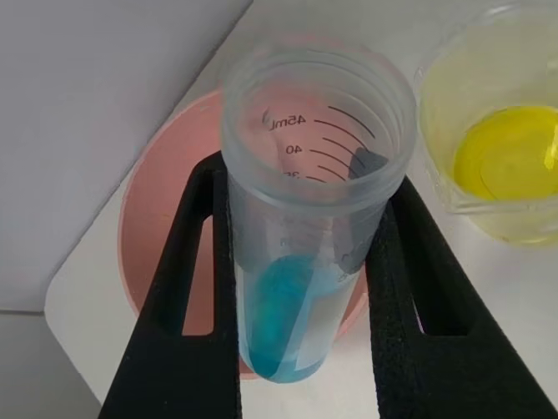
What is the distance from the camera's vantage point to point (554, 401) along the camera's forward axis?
27.4 cm

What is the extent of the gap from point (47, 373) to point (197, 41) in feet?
1.08

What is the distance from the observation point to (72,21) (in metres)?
0.29

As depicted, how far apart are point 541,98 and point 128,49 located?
0.795 ft

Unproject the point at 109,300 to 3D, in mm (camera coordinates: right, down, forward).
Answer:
(-124, 67, 389)

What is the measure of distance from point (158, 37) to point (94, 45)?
1.82 inches

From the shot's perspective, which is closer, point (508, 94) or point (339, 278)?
point (339, 278)

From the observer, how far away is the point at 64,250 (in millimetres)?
403

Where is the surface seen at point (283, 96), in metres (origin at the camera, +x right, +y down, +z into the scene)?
(0.001, -0.025, 0.118)

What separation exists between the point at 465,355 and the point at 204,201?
0.204 ft

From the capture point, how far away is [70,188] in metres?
0.37

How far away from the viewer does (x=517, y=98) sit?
30.4cm

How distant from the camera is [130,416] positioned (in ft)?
0.22

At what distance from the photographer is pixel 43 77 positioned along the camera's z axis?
29.8 centimetres

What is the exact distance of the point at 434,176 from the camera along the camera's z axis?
0.29 m

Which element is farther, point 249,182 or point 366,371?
point 366,371

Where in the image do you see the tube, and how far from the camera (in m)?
[304,225], 0.101 m

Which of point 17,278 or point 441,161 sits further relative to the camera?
point 17,278
